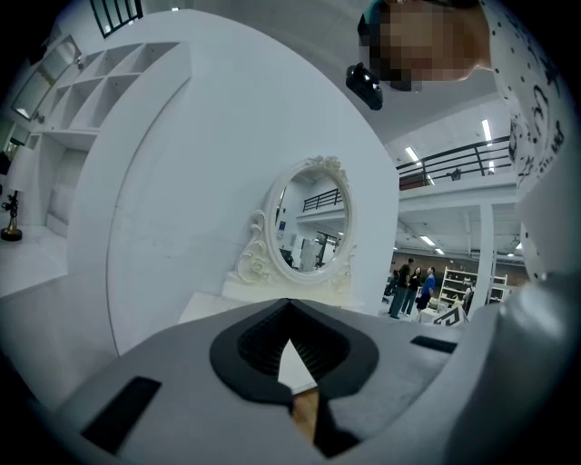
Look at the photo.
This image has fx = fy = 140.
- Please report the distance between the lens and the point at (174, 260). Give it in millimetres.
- approximately 491 mm
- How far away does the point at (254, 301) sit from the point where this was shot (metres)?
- approximately 0.454 m
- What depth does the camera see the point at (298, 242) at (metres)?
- approximately 0.699 m
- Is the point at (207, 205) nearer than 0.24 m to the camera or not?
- no
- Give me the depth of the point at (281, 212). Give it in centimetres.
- approximately 65.6 cm
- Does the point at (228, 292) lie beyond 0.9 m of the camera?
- no
